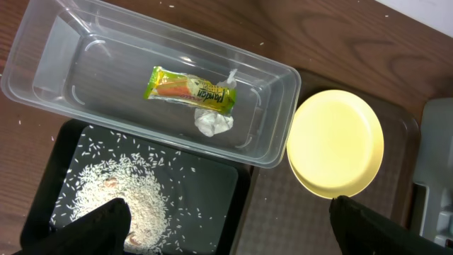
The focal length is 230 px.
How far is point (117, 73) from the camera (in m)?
0.354
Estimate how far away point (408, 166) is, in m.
0.430
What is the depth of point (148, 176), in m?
0.354
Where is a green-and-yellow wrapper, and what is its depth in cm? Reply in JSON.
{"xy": [173, 87], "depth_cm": 33.7}
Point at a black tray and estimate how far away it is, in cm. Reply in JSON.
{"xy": [222, 176], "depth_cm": 37.5}
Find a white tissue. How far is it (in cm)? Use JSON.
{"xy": [213, 123], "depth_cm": 34.4}
